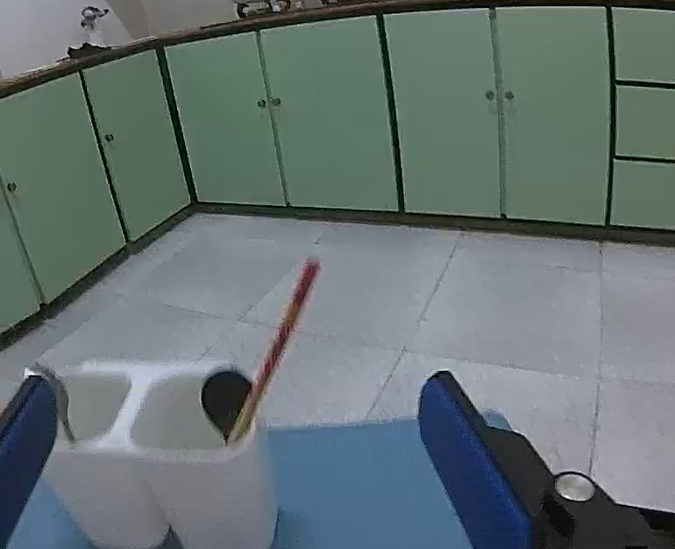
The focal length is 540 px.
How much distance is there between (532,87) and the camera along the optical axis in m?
1.511

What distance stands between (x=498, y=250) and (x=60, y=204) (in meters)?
1.454

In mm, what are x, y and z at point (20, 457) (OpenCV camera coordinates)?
(-62, 39, 90)

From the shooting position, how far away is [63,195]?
1.619 m

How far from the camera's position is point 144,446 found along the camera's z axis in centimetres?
27.9

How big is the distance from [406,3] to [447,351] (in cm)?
104.7

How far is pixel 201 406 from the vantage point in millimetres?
317

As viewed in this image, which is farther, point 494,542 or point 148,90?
point 148,90

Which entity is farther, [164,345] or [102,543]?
[164,345]

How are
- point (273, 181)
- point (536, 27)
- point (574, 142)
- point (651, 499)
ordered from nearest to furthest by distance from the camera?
point (651, 499) → point (536, 27) → point (574, 142) → point (273, 181)

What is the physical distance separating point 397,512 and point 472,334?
3.412 feet

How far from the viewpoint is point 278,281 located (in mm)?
1711

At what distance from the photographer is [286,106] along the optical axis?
6.200 ft

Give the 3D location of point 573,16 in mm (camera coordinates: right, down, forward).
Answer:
(726, -722, 1342)

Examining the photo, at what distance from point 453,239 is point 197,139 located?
111.1 centimetres

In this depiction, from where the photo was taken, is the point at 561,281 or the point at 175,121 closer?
the point at 561,281

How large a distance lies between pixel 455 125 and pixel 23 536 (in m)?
1.636

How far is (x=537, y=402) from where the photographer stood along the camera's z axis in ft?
3.627

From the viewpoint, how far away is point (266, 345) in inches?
55.48

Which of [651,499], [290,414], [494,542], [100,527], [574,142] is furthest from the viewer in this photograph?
[574,142]

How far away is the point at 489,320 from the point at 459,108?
0.690 meters

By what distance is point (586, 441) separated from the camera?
0.984 metres

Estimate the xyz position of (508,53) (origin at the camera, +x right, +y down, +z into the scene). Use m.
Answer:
(0.545, -0.648, 1.487)
